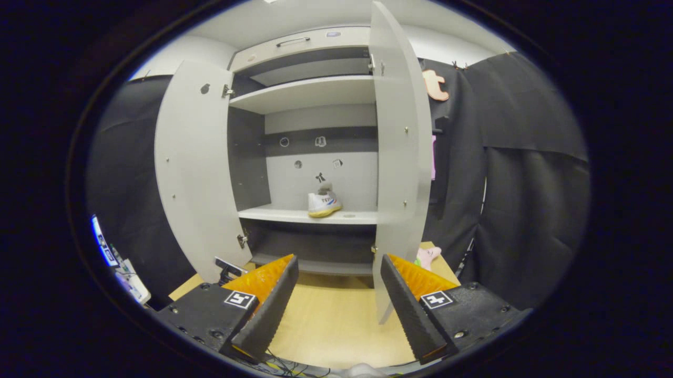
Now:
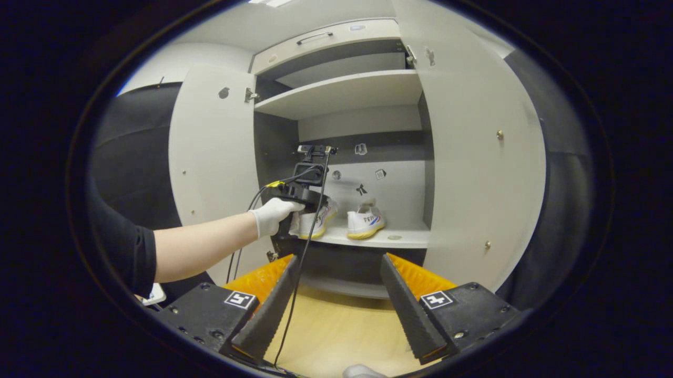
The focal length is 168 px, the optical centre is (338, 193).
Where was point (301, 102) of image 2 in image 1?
[271, 99]
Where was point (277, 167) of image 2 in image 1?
[246, 157]
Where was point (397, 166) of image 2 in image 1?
[352, 157]
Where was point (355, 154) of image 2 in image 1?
[315, 146]
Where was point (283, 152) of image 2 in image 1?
[251, 143]
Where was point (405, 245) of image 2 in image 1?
[358, 222]
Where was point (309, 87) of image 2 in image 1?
[281, 87]
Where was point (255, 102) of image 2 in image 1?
[230, 97]
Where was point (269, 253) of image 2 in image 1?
[239, 236]
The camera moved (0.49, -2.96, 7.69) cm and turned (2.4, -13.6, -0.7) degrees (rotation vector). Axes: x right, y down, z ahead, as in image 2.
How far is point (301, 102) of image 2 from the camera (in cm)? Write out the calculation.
Same point in image 1: (271, 99)
Lens distortion: too large to triangulate
Estimated depth ≈ 44.5 cm
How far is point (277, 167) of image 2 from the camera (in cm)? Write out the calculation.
Same point in image 1: (246, 157)
Lens distortion: too large to triangulate
Estimated depth ≈ 56.4 cm
